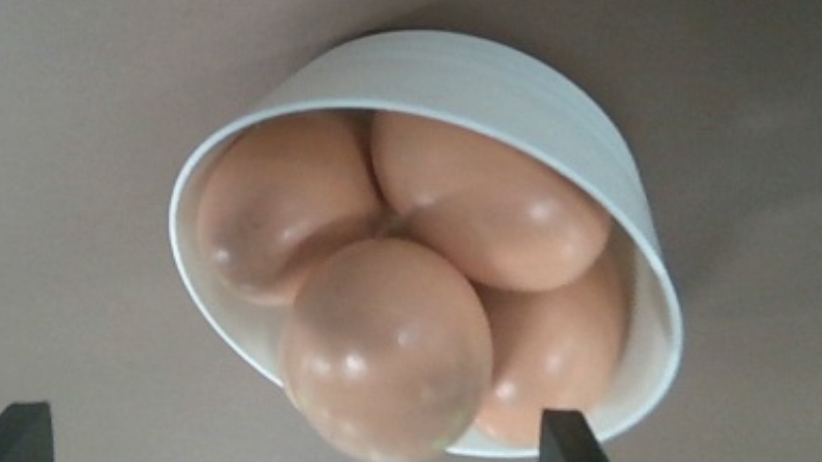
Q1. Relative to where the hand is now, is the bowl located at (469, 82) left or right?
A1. Right, no doubt.

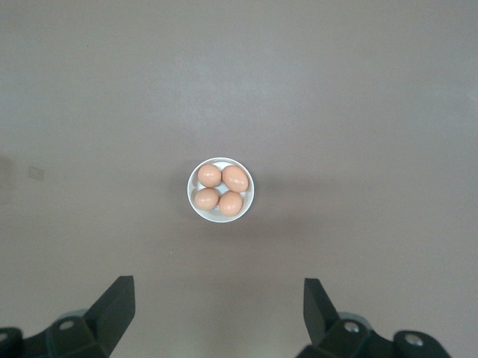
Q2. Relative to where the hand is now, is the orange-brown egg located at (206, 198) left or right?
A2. Left, no doubt.

